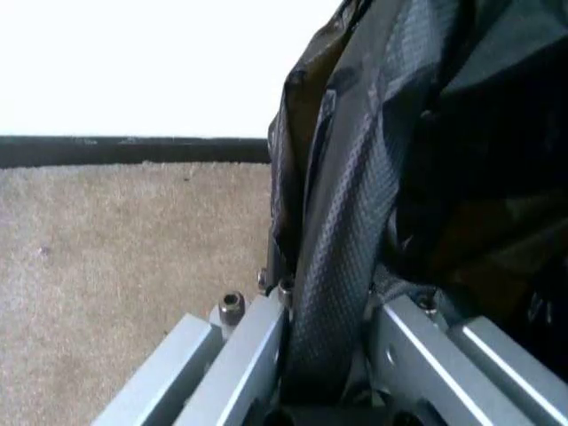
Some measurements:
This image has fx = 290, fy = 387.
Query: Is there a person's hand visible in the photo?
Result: No, there is no hand visible.
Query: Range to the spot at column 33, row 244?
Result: around 46.1 cm
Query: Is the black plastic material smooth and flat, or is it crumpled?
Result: The black plastic material is crumpled and creased.
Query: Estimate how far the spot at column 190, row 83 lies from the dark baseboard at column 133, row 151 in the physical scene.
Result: around 16.4 cm
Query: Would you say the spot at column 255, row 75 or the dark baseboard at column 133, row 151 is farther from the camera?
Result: the dark baseboard at column 133, row 151
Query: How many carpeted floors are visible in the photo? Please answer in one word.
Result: One
